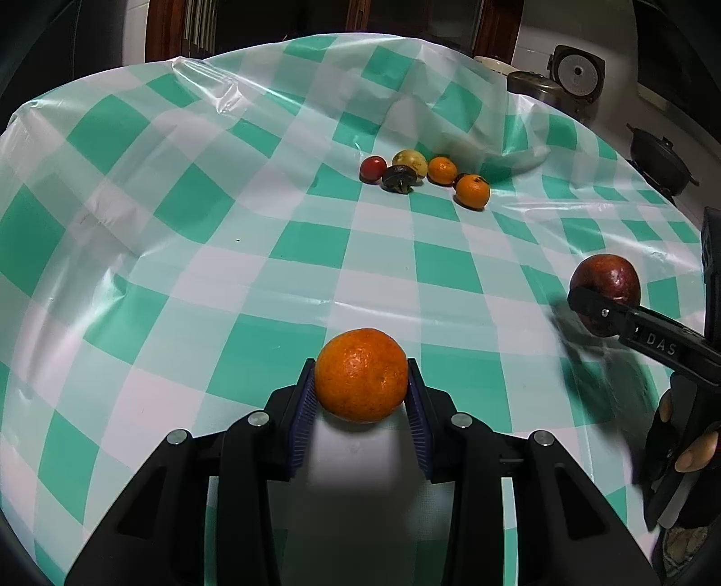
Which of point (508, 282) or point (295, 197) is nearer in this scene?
point (508, 282)

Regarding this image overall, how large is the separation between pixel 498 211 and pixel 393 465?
33.7 centimetres

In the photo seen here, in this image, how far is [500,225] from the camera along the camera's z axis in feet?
0.983

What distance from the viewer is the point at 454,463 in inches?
2.52

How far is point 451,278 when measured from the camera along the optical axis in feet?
0.695

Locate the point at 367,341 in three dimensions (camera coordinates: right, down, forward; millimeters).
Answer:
(2, 16, 107)

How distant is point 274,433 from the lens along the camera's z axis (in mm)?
72

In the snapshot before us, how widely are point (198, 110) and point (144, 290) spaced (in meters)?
0.186

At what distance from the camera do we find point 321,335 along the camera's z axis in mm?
158

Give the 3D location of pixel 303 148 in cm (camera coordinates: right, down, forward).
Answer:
(-6.6, -17.3, 28.0)

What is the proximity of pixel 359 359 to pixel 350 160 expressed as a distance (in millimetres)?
293

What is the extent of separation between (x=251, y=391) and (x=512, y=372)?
0.514 feet

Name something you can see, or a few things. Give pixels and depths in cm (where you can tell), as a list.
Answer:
- yellow-green fruit (411,162): 30.6 cm
- orange mandarin (360,375): 9.6 cm
- dark pot (658,157)
- small red fruit (372,169): 29.8 cm
- green-and-white checked plastic cloth (225,252): 19.3 cm

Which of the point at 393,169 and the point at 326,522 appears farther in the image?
the point at 393,169

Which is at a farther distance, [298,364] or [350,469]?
[298,364]

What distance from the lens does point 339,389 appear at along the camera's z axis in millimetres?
95

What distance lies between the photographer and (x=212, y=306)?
0.521ft

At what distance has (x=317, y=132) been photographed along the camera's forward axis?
29.9 cm
